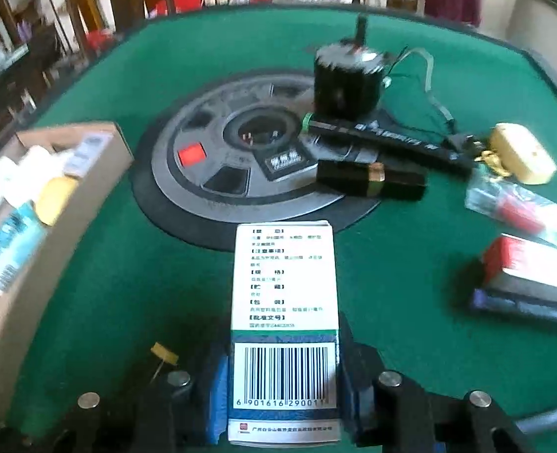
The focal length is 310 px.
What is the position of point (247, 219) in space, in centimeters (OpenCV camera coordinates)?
(-2.0, -0.5, 19.7)

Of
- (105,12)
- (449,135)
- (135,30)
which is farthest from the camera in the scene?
(105,12)

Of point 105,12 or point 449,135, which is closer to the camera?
point 449,135

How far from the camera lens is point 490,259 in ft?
0.487

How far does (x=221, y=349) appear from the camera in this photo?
3.38 inches

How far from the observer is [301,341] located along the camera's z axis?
87mm

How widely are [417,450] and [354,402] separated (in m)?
0.023

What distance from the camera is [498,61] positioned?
33.2 cm

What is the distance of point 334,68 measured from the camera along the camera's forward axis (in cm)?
20.8

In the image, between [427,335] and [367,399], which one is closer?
[367,399]

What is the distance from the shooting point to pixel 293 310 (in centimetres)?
9.0

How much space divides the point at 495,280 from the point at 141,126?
32.4 centimetres

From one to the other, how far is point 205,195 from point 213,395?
161 millimetres

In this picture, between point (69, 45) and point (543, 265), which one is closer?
point (543, 265)

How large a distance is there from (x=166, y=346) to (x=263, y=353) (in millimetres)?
95

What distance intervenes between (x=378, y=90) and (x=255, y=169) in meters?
0.124

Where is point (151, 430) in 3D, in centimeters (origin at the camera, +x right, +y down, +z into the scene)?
(-2.7, 4.2, 5.0)

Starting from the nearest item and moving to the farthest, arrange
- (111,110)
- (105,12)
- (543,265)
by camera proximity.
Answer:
(543,265)
(111,110)
(105,12)

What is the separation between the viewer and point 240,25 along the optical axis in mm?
424

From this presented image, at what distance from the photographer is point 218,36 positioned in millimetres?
403

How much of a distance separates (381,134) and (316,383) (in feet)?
0.622

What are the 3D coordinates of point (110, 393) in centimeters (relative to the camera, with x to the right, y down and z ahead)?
(-9.9, 9.6, 13.9)

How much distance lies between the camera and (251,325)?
0.089 meters
